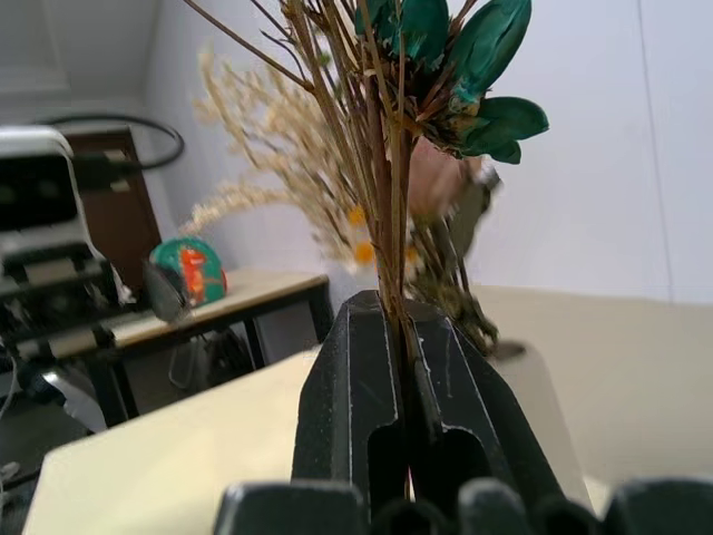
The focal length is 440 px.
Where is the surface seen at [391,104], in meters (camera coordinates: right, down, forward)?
(0.008, -0.034, 0.090)

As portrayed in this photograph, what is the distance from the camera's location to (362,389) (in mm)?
62

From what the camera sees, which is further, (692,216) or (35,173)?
(692,216)

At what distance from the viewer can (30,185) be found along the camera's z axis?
0.212 meters

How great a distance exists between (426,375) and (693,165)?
2.138 feet

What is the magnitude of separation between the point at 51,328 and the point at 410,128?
0.206 metres

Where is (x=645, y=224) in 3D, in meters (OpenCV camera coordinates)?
(0.413, -0.060, 0.609)

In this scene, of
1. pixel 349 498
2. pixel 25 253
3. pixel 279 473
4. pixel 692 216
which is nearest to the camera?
pixel 349 498

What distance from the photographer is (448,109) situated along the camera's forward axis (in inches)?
3.76

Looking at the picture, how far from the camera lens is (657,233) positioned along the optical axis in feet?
1.968

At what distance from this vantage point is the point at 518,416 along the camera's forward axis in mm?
63

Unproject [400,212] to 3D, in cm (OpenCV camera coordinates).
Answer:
(1.0, -1.1, 8.8)

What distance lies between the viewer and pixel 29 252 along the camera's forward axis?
20.8 cm

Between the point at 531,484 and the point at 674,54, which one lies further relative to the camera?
the point at 674,54

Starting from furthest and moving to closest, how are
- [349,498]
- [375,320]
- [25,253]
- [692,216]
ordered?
[692,216] → [25,253] → [375,320] → [349,498]

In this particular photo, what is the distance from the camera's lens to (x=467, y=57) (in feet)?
0.311

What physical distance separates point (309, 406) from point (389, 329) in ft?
0.062

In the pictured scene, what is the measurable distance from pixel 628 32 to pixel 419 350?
681 mm

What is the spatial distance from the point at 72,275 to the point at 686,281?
69.8cm

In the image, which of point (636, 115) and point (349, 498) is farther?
point (636, 115)

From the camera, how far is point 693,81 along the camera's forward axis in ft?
1.705

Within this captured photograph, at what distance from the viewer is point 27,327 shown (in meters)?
0.206
